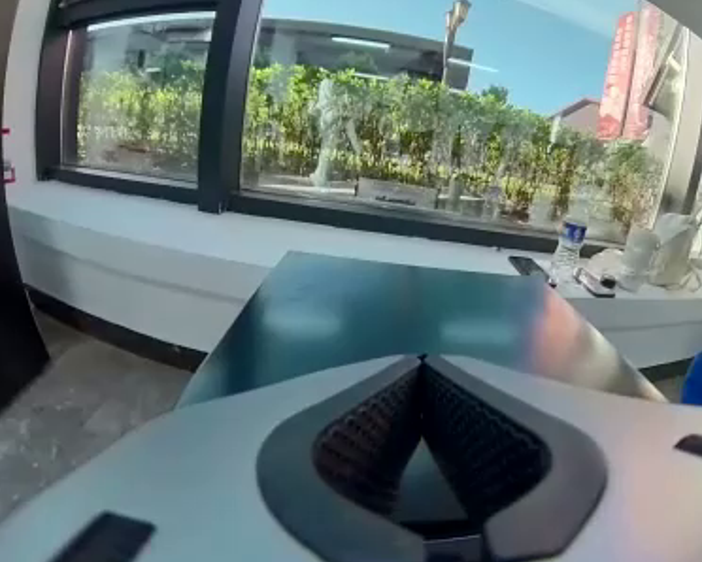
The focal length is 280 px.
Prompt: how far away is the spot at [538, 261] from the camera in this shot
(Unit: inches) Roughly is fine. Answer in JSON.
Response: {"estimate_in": 29}

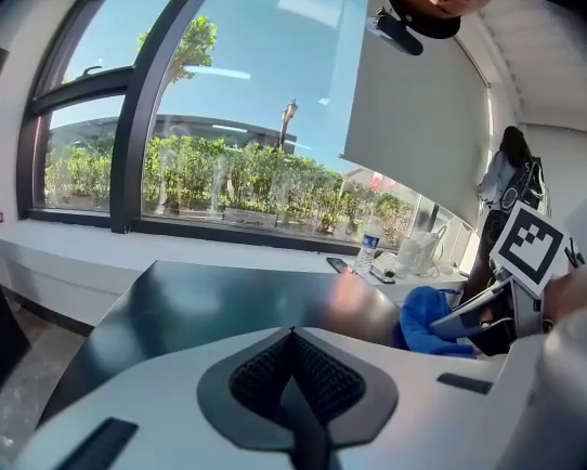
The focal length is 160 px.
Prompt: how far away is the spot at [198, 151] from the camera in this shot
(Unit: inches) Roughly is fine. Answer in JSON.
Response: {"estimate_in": 24}

